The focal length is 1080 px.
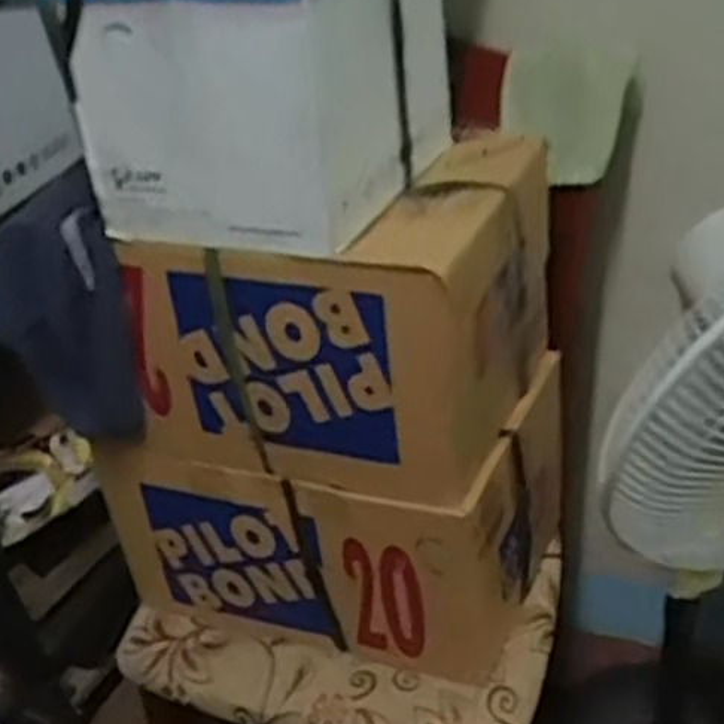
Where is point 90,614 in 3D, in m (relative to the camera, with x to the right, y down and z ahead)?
(-0.396, 0.369, 1.568)

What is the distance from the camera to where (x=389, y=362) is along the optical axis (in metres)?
0.932

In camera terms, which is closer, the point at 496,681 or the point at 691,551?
the point at 691,551

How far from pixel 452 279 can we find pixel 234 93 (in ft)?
0.705

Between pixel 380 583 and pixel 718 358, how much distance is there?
0.474 m

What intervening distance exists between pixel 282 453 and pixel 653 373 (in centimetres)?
39.6

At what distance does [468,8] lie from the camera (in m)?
1.413

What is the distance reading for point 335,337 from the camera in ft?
3.091

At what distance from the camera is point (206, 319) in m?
0.988

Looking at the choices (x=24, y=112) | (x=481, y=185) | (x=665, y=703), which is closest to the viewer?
(x=481, y=185)

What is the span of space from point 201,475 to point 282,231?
315 mm

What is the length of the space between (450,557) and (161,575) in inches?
14.50

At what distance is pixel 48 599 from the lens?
147.8cm

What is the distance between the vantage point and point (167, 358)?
1.039 metres

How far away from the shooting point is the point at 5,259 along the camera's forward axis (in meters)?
1.008

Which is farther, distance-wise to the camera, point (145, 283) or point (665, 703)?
point (665, 703)

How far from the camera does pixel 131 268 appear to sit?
99.0 centimetres

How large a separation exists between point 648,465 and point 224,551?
0.511 meters

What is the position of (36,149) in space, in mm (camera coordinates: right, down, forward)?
(-368, -236, 1295)

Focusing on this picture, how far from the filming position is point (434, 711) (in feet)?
3.552

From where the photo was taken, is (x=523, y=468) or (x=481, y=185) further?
(x=523, y=468)

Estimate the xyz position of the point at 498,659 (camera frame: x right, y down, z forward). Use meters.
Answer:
(0.146, 0.318, 1.126)

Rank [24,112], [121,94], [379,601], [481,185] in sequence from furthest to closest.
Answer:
[24,112], [379,601], [481,185], [121,94]
